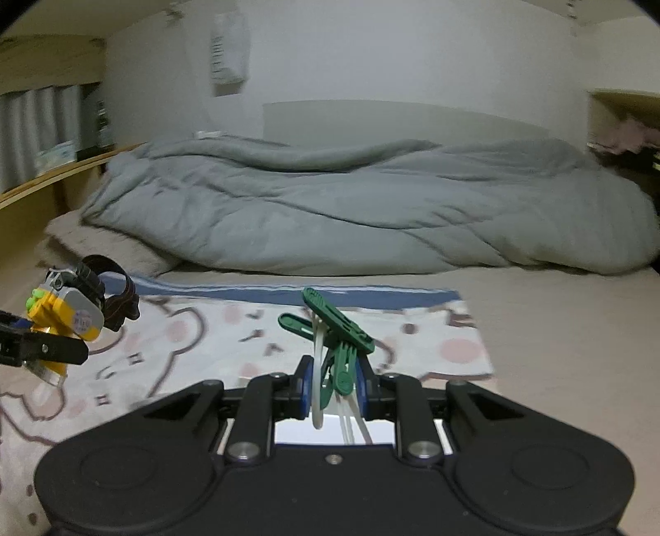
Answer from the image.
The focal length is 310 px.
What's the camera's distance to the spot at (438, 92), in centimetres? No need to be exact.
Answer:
94 cm
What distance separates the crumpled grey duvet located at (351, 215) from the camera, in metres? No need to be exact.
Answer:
0.70 m
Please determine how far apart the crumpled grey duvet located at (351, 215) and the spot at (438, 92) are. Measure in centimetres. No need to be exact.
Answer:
71 cm
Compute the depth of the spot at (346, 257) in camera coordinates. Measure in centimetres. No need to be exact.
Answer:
67 cm
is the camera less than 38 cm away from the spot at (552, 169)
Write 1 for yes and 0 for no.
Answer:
0
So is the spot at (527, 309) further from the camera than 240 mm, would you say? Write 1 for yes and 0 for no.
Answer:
1
